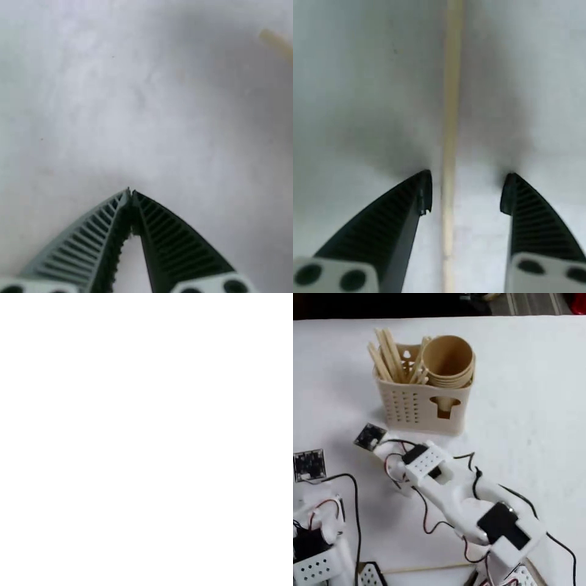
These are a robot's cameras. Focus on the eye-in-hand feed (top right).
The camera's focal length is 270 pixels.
* **the wooden chopstick at (452, 92) camera distance (inches):** 4.8
* **point (486, 229) camera distance (inches):** 5.6
* **point (503, 50) camera distance (inches):** 4.6
